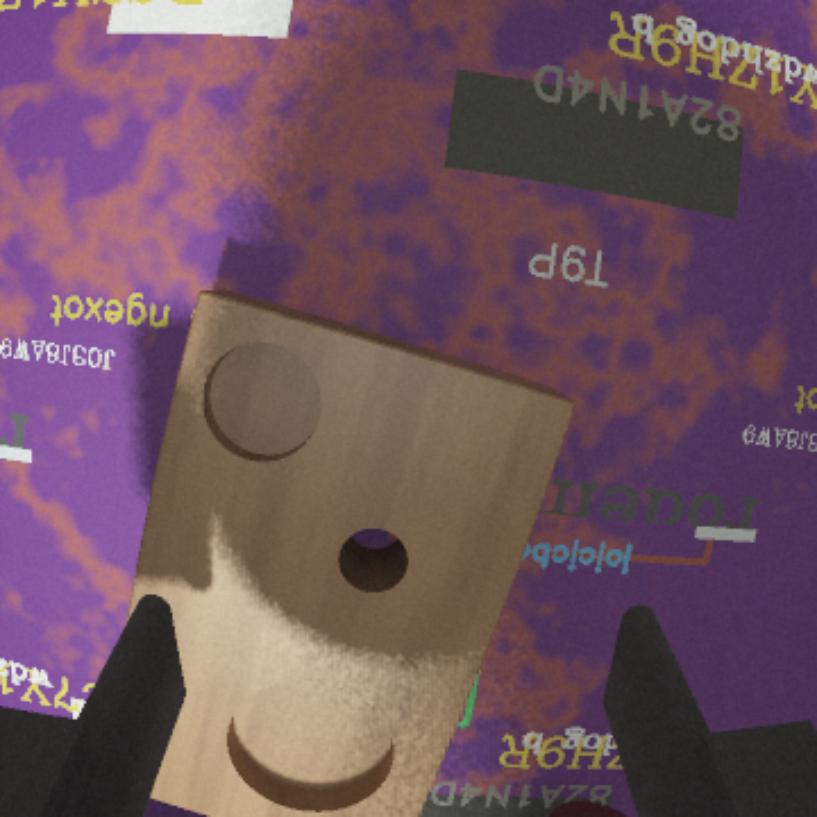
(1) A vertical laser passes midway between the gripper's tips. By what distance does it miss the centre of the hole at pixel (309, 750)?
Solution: 4.5 centimetres
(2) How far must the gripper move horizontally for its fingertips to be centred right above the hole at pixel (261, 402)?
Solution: 4.6 centimetres
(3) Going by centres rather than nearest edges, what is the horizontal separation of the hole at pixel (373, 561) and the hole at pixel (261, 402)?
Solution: 3.9 centimetres
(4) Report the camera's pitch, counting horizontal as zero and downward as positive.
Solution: 80°
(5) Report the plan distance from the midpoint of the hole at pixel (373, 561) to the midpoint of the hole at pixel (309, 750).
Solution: 5.0 centimetres
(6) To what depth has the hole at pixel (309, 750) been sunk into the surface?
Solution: 0.9 centimetres
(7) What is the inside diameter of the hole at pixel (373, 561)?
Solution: 1.4 centimetres
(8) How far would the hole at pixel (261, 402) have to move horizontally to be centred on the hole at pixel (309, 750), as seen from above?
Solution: 8.0 centimetres
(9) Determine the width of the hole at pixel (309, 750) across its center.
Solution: 3.8 centimetres
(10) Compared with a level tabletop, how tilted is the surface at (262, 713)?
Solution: 0°
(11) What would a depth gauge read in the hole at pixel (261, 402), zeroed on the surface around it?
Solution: 0.6 centimetres
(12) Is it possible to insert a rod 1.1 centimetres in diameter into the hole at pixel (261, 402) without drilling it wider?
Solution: Yes
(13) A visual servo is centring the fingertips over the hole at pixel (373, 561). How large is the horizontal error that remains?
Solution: 0.7 centimetres
